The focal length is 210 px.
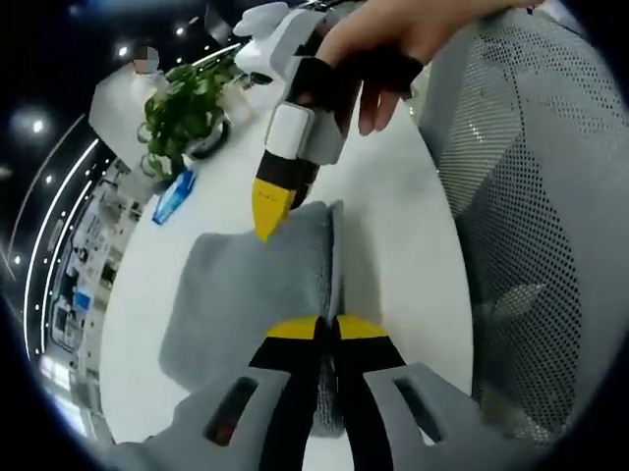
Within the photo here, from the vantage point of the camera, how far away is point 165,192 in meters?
0.504

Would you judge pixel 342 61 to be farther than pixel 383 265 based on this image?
No

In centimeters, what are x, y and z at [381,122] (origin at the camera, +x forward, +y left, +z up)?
(14.7, -4.7, 8.6)

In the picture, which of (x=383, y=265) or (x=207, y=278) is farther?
(x=207, y=278)

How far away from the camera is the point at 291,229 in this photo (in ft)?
0.586

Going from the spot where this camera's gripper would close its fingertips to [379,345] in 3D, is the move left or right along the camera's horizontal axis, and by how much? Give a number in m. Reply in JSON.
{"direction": "right", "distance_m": 0.028}

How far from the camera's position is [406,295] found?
13.6 cm

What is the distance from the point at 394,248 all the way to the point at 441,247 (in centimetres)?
3.9

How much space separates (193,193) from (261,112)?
339 mm

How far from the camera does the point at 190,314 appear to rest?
161mm

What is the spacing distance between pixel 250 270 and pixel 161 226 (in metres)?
0.506

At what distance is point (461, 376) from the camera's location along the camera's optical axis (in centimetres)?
8.6

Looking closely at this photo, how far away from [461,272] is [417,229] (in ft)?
0.171

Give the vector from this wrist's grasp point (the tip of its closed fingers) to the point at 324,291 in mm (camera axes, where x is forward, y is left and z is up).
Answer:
(6, -4, 10)

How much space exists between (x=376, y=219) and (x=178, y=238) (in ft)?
1.274

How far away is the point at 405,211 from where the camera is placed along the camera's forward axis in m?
0.173

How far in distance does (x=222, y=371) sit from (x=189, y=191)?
0.499 metres

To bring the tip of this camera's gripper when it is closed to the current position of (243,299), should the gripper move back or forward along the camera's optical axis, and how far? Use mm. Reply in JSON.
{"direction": "forward", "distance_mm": 28}

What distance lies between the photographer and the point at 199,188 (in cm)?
44.5

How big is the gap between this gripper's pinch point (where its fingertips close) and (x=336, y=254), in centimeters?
3.9

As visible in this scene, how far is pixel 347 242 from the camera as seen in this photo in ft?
0.600

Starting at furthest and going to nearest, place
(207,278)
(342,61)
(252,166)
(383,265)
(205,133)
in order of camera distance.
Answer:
(205,133) → (252,166) → (207,278) → (383,265) → (342,61)

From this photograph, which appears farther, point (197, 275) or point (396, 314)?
point (197, 275)

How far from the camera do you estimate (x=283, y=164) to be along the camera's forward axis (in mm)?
123

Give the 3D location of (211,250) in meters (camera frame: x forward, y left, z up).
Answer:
(0.206, 0.122, -0.024)

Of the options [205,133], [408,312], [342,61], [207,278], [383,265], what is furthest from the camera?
[205,133]

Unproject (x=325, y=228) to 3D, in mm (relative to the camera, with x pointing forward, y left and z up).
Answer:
(164, -2, 1)
